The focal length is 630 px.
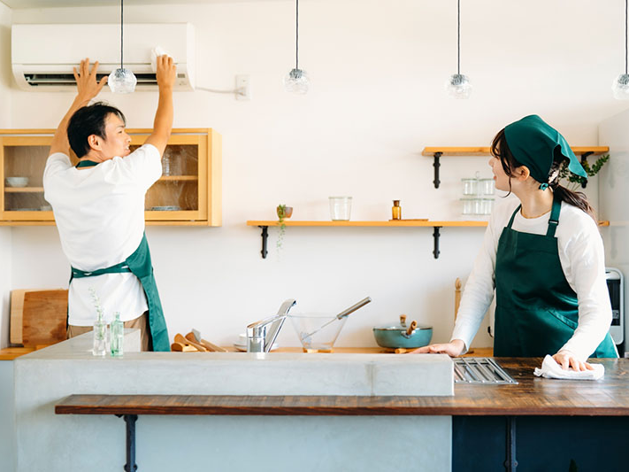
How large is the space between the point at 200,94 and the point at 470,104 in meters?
1.56

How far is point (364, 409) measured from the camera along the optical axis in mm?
1511

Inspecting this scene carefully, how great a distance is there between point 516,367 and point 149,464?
1146 mm

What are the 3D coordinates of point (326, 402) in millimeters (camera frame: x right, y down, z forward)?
(31, 411, 1552)

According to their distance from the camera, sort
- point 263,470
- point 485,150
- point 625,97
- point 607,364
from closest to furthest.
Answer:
point 263,470 → point 607,364 → point 625,97 → point 485,150

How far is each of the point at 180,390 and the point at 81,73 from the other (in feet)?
7.77

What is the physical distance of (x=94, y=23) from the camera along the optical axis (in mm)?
3705

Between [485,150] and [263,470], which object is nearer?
[263,470]

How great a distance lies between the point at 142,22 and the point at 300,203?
4.56 ft

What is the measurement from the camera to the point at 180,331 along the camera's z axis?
3666mm

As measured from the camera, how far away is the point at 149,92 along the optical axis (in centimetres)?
367

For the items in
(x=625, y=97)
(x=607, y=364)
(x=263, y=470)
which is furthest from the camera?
(x=625, y=97)

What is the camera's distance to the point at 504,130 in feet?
7.13

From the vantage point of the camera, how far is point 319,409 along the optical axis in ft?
4.96

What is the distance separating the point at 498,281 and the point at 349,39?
1872 millimetres

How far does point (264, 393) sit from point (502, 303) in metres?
1.12

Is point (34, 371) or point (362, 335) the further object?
point (362, 335)

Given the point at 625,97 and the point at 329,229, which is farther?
the point at 329,229

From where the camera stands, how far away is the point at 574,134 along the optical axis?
11.6 ft

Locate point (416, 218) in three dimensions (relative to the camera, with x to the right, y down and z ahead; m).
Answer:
(0.58, -0.10, 3.59)

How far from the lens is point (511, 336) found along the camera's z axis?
2315mm

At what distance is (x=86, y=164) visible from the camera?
8.61 ft

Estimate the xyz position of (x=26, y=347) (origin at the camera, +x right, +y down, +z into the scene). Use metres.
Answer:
(-1.57, 0.61, 3.46)
